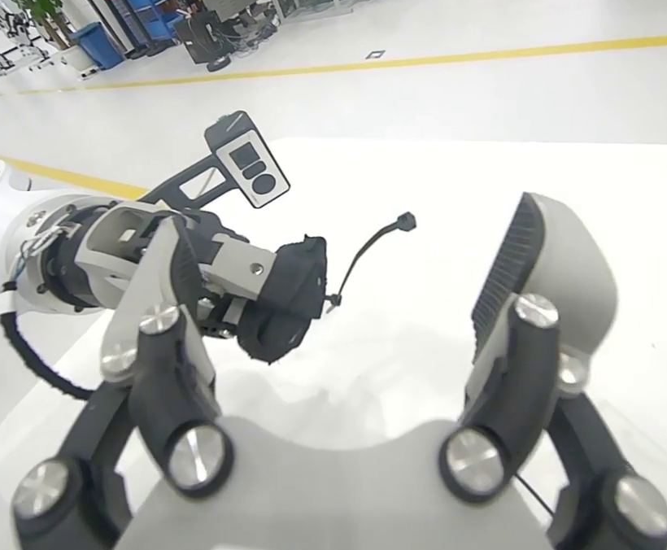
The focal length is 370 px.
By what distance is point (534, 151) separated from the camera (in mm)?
448

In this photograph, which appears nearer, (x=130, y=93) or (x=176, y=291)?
(x=176, y=291)

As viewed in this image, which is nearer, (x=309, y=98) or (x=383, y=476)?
(x=383, y=476)

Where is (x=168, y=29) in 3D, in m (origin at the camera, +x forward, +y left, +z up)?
(4.031, 2.070, 3.064)

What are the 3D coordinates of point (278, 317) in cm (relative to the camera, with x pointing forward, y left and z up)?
(16.2, 2.3, -1.6)

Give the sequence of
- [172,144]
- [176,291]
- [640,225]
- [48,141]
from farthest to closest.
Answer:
1. [48,141]
2. [172,144]
3. [640,225]
4. [176,291]

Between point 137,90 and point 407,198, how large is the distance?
4196 mm

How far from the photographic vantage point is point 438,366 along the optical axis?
337mm

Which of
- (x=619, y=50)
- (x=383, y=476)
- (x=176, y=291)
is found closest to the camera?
(x=383, y=476)

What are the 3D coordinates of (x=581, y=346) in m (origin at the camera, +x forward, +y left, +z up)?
(0.080, -0.053, -0.014)

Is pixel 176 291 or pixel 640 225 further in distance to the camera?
pixel 640 225

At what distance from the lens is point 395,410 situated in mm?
328

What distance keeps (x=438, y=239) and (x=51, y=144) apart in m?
4.085

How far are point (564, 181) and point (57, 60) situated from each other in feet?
22.602

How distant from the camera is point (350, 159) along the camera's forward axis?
571mm

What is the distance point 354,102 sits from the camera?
6.771ft

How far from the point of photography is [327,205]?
518 millimetres

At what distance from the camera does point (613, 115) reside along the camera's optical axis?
134.4 cm

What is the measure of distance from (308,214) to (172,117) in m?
2.914

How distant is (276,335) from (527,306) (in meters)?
0.110

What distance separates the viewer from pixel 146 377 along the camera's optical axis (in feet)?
0.258

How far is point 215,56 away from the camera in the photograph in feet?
10.970

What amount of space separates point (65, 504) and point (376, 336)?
31.9 centimetres
